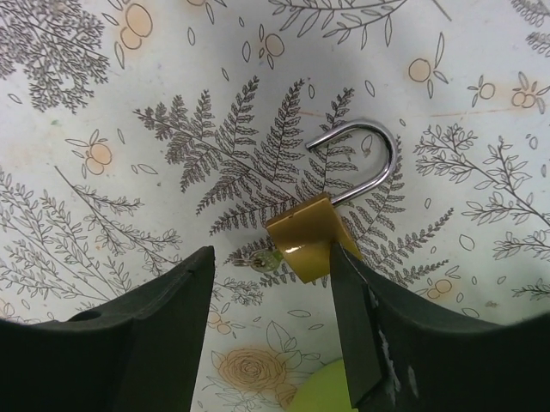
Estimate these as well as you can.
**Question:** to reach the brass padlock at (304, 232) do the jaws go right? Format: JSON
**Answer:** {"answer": true}

